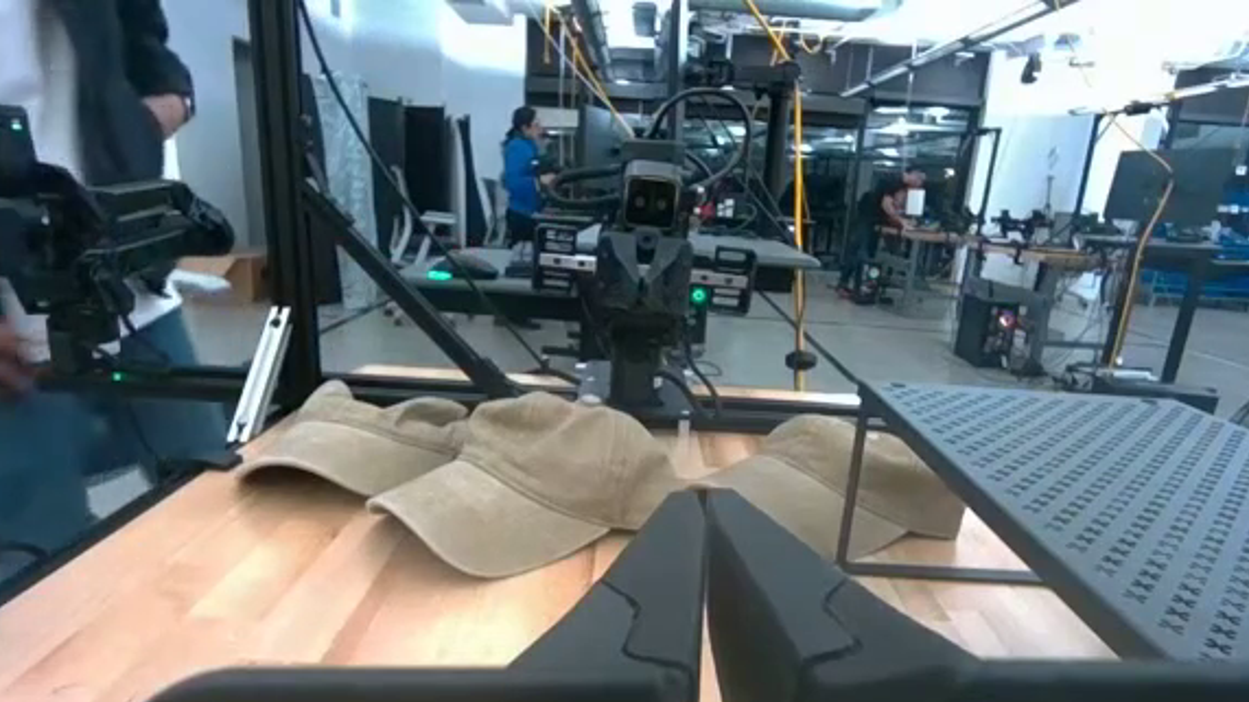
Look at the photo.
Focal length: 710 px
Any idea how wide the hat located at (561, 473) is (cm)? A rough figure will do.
19 centimeters
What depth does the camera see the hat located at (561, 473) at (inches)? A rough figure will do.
21 inches
